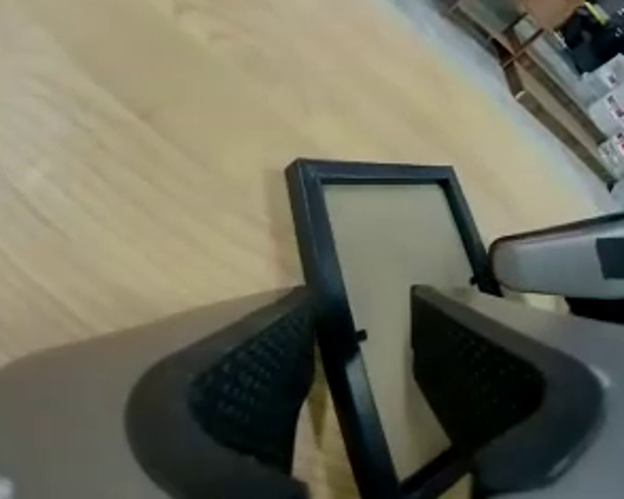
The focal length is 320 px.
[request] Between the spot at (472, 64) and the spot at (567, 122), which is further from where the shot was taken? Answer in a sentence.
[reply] The spot at (567, 122), it's more distant.
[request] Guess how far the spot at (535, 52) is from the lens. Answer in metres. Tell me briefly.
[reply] 1.41 meters or so.
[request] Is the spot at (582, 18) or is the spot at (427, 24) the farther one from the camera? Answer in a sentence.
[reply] The spot at (582, 18) is farther.
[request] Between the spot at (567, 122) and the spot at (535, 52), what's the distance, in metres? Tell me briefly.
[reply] Roughly 0.51 meters.
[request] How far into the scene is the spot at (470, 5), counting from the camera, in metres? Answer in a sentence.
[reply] It's about 1.22 meters away.
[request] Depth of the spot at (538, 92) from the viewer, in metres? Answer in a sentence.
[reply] I'd say 1.36 meters.
